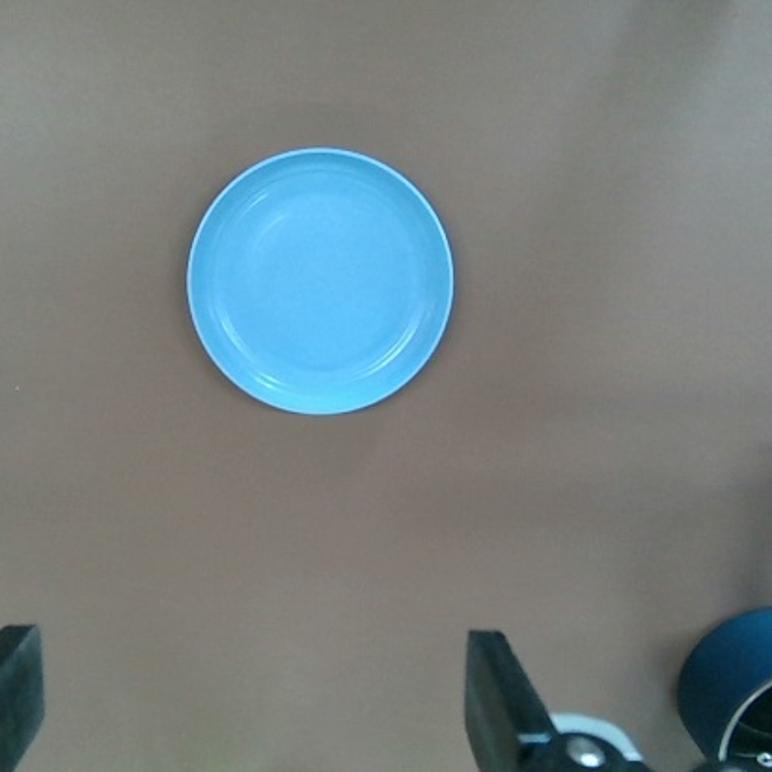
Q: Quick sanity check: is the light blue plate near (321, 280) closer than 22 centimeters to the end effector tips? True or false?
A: False.
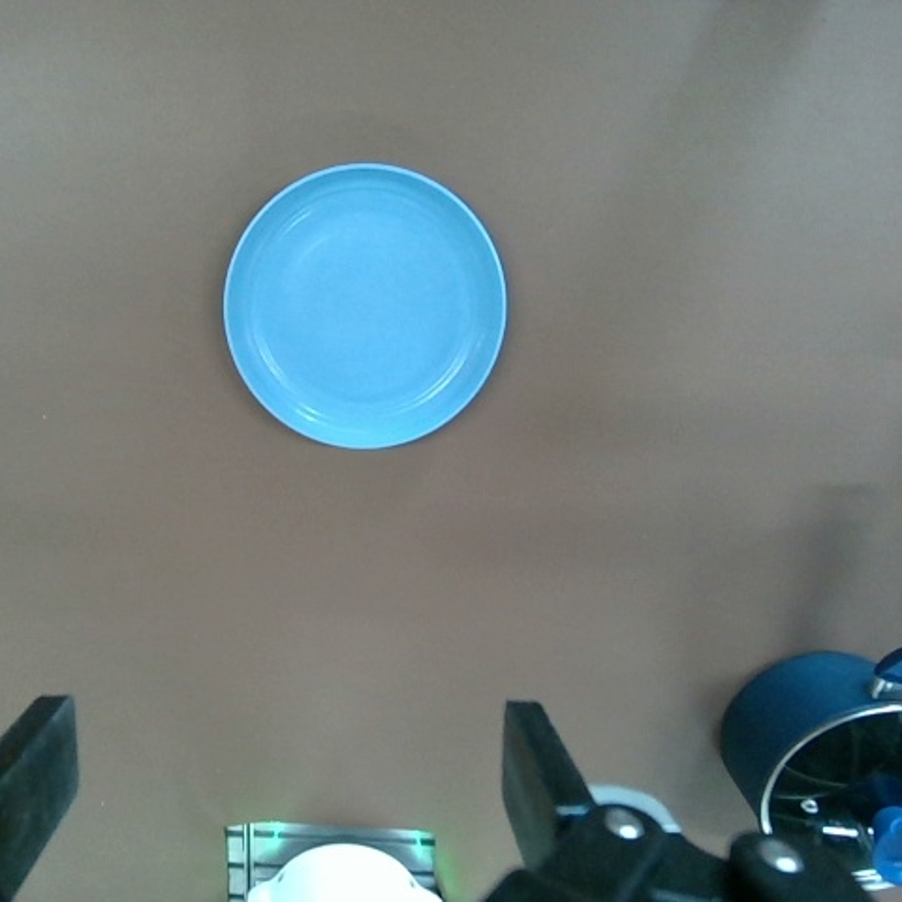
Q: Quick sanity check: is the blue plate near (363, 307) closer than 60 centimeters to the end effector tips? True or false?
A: True.
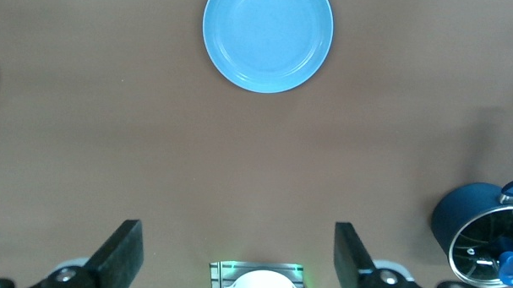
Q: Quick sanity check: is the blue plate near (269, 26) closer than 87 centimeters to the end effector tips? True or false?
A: True.
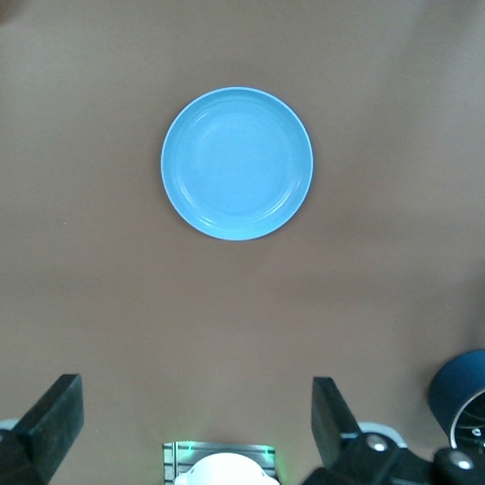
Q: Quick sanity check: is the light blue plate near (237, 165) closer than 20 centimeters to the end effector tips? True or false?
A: False.
